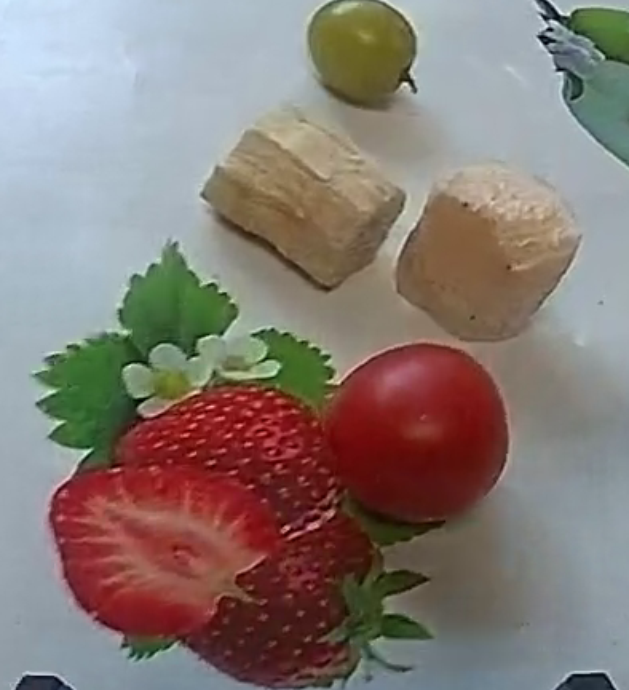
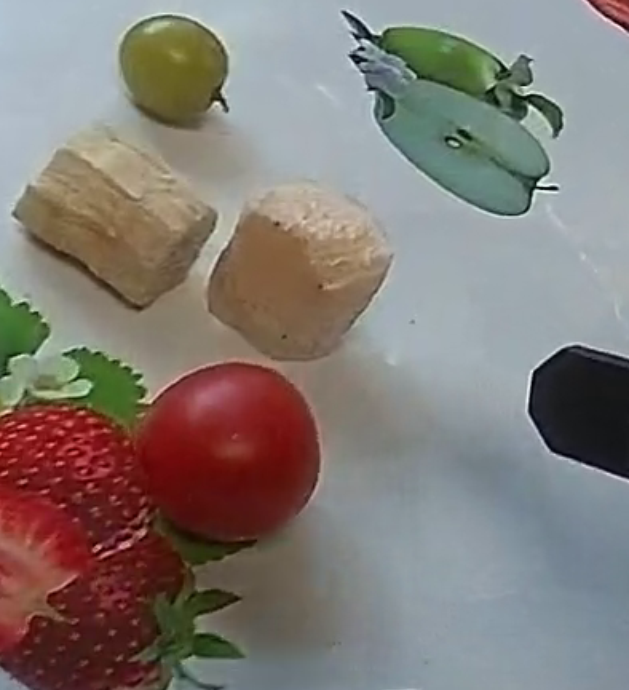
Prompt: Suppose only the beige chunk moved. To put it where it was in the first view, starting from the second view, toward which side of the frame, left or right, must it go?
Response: right

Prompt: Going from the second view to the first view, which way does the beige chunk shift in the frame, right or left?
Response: right

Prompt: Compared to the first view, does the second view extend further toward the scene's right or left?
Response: right

